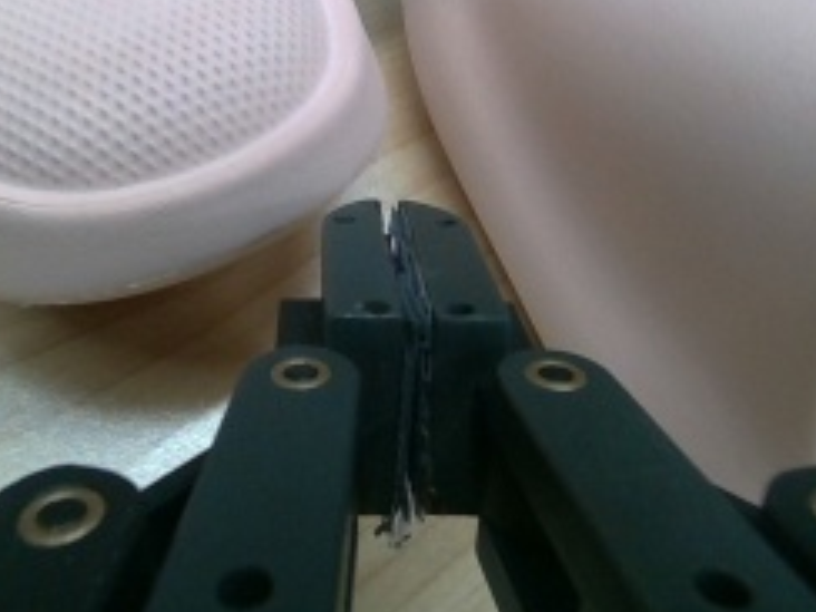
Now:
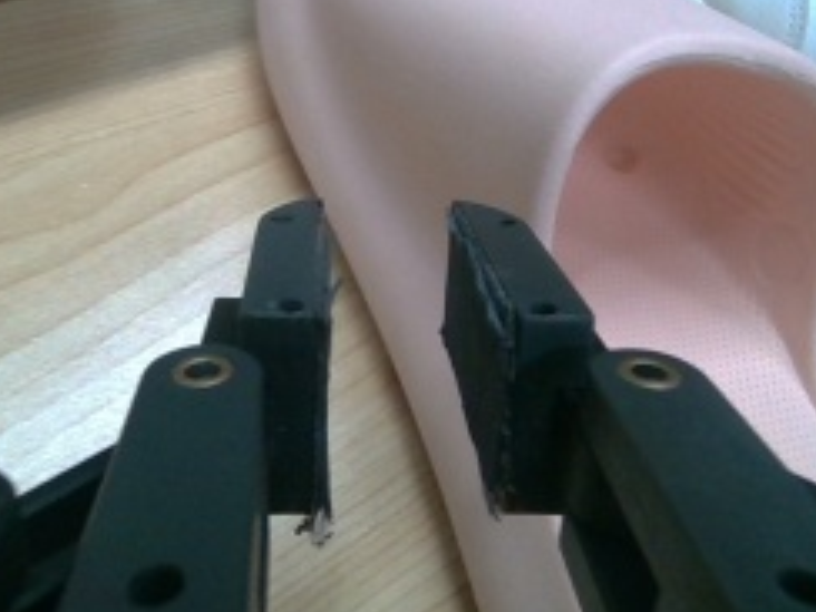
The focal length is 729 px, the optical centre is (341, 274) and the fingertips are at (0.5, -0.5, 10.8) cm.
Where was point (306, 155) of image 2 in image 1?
[475, 186]
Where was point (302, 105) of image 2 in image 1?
[468, 129]
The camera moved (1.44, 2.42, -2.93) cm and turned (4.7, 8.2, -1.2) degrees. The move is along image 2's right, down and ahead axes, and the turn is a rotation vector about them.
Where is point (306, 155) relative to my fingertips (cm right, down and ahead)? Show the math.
Same point in image 1: (475, 186)
Lens distortion: small
Corrected for the turn = (475, 186) rotated by (-4.7, -8.2, 1.2) degrees = (370, 249)
Disparity in y = 249 − 155 = 94 px
Pixels from centre = 249 − 274 = -25 px
Depth = (focal length × move down − pixels from centre × move ahead) ÷ disparity = (729 × 2.42 − (-25) × (-2.93)) ÷ 94 = (1764.18 − 73.25) ÷ 94 = 1690.93 ÷ 94 = 18.0 cm
Right of the camera = (x − centre x) × depth ÷ focal length = (306 − 341) × 18.0 ÷ 729 = -0.9 cm
Down from the camera = (y − centre y) × depth ÷ focal length = (155 − 274) × 18.0 ÷ 729 = -2.9 cm
From the fingertips = (right, down, depth) − fingertips = (-0.9, -2.9, 18.0) − (0.5, -0.5, 10.8) = (-1.4, -2.4, 7.2) cm
Between the fingers? no
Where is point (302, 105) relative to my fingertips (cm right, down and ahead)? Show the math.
Same point in image 1: (468, 129)
Lens distortion: small
Corrected for the turn = (468, 129) rotated by (-4.7, -8.2, 1.2) degrees = (364, 194)
Disparity in y = 194 − 105 = 89 px
Pixels from centre = 194 − 274 = -80 px
Depth = (focal length × move down − pixels from centre × move ahead) ÷ disparity = (729 × 2.42 − (-80) × (-2.93)) ÷ 89 = (1764.18 − 234.4) ÷ 89 = 1529.78 ÷ 89 = 17.2 cm
Right of the camera = (x − centre x) × depth ÷ focal length = (302 − 341) × 17.2 ÷ 729 = -0.9 cm
Down from the camera = (y − centre y) × depth ÷ focal length = (105 − 274) × 17.2 ÷ 729 = -4.0 cm
From the fingertips = (right, down, depth) − fingertips = (-0.9, -4.0, 17.2) − (0.5, -0.5, 10.8) = (-1.4, -3.5, 6.4) cm
Between the fingers? no
